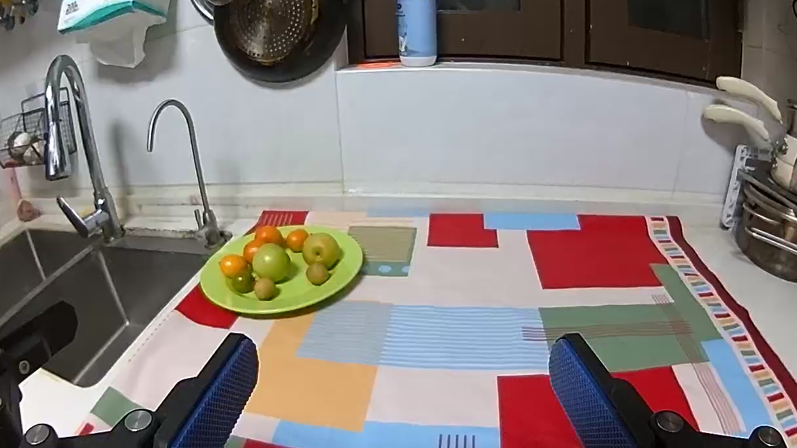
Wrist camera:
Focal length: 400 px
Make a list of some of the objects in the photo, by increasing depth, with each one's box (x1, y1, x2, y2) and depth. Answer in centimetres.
green plate: [200, 225, 364, 315], 47.5 cm
green apple: [252, 243, 291, 282], 47.8 cm
green apple: [302, 232, 342, 269], 50.7 cm

